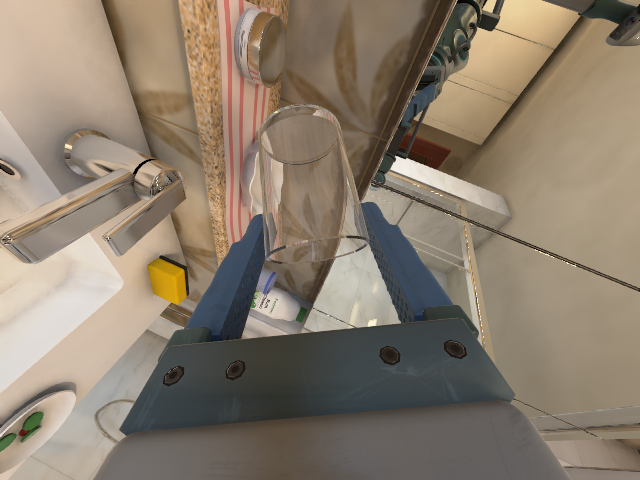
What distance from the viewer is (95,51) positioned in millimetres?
243

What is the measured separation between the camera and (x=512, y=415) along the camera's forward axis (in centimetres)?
4.2

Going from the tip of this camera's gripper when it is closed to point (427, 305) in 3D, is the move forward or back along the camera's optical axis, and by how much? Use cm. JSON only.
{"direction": "back", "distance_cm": 9.0}

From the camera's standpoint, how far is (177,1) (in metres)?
0.214

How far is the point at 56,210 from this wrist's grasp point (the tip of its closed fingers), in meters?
0.221

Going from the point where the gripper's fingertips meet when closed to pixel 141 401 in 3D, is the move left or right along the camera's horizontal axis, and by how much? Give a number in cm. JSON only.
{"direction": "left", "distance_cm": 3.6}

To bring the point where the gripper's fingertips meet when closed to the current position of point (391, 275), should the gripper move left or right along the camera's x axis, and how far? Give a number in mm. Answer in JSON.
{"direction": "right", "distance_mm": 34}

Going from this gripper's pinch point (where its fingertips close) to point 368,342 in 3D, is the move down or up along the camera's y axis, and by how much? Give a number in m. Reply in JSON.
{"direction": "down", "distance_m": 0.041}

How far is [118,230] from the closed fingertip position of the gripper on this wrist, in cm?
17.6

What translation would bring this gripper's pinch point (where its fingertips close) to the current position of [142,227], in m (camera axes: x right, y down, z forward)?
(-0.170, 0.003, 0.058)

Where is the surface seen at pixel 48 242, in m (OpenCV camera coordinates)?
(-0.230, 0.002, 0.196)

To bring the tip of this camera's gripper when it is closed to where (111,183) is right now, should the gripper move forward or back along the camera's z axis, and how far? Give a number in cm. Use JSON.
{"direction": "forward", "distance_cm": 6.2}

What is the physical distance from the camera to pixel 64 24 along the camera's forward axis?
215 mm

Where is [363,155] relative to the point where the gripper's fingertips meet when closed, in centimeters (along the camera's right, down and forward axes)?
(8.2, -13.7, 25.0)

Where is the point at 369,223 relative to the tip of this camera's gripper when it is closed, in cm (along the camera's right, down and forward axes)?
(3.3, 0.6, -3.1)

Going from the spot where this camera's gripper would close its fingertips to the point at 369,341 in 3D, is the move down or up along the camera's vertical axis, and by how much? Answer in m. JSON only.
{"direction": "down", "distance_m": 0.041}

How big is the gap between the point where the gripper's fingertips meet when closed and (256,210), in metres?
0.296

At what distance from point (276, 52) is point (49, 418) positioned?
635 mm

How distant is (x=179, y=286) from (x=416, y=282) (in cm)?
49.2

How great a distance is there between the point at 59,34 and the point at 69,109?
0.064 metres
